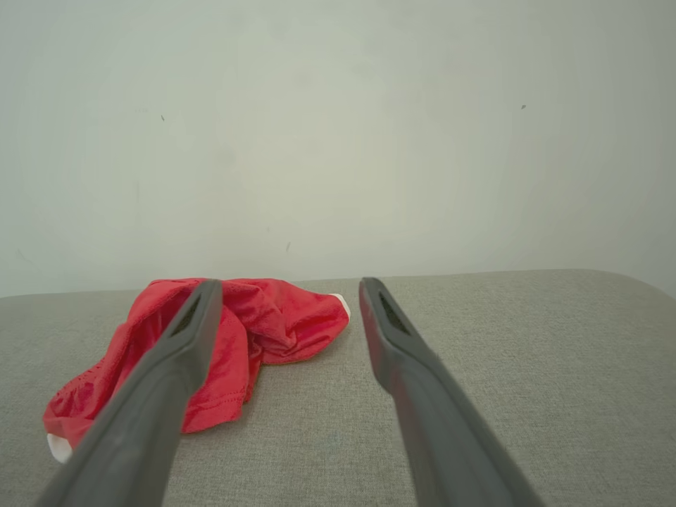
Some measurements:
- Tell me the distance from the viewpoint to point (193,84). (in m)
= 0.552
- Tell me the distance from the viewpoint to point (674,334). (in m)
= 0.328
- Tell me the distance from the viewpoint to point (39,485). (in m)
= 0.197
